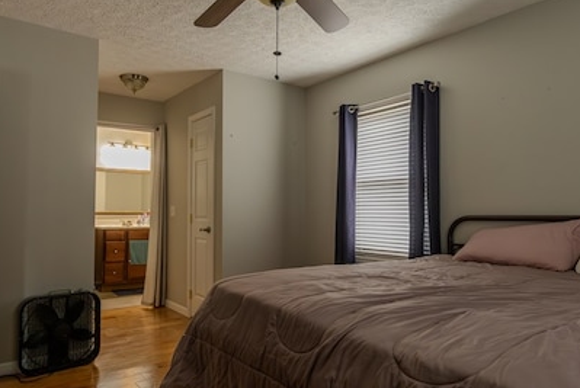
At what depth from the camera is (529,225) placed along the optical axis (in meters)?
2.58

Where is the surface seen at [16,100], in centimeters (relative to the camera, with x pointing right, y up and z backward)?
(-199, 68, -295)

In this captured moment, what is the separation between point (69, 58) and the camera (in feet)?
10.4

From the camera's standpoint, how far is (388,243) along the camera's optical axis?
3.71 m

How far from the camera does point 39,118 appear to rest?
305 centimetres

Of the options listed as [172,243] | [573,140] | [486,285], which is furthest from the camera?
[172,243]

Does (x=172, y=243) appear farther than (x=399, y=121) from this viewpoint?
Yes

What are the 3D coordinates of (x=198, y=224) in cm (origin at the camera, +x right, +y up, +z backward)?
(-98, -33, -439)

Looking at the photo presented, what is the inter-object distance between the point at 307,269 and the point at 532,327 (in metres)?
1.11

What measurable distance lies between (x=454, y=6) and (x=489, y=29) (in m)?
0.41

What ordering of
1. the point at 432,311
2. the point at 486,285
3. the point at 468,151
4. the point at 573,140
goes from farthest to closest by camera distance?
the point at 468,151 > the point at 573,140 > the point at 486,285 > the point at 432,311

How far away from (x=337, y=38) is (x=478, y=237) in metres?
1.84

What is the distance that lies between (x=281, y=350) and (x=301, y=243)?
10.7 feet

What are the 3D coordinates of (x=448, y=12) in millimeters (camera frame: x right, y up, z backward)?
(1092, 1255, -2915)

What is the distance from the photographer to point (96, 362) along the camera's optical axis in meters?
3.05

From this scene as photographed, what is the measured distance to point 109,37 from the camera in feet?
10.7

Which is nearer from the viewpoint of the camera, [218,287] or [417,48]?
[218,287]

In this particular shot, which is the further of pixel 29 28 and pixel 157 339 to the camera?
pixel 157 339

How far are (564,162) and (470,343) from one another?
2187 mm

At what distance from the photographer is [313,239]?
446 cm

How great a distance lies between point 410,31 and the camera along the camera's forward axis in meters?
3.21

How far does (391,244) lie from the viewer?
368 centimetres

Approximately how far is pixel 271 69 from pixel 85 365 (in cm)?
300
